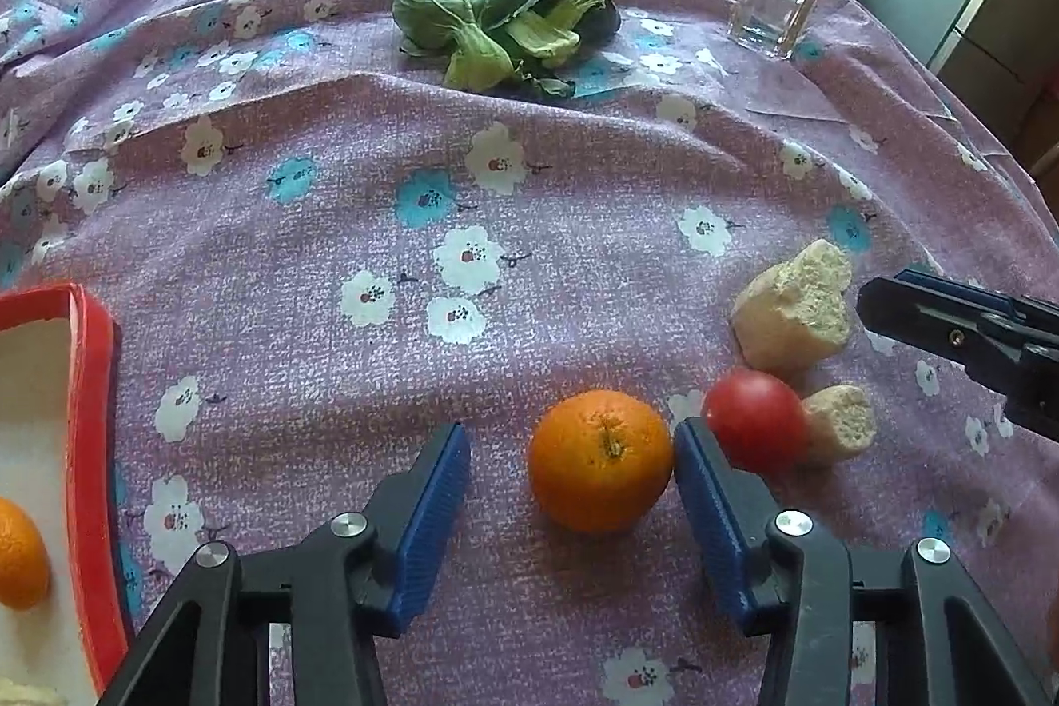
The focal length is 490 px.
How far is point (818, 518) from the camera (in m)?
0.13
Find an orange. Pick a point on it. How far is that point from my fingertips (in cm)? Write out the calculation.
Where the fingertips would meet: pixel (572, 432), depth ≈ 13.1 cm
Orange: pixel (599, 455), depth ≈ 10.6 cm
Ahead = object depth - fingertip depth = 10.6 - 13.1 = -2.5 cm
Right of the fingertips ≈ 0.6 cm
Down from the fingertips ≈ -0.1 cm
Total distance = sqrt(ahead^2 + right^2 + down^2) = sqrt((-2.5)^2 + 0.6^2 + (-0.1)^2) = 2.6 cm
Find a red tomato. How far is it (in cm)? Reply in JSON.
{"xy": [754, 415], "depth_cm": 12.1}
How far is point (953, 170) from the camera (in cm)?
24.2
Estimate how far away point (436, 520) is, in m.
0.09
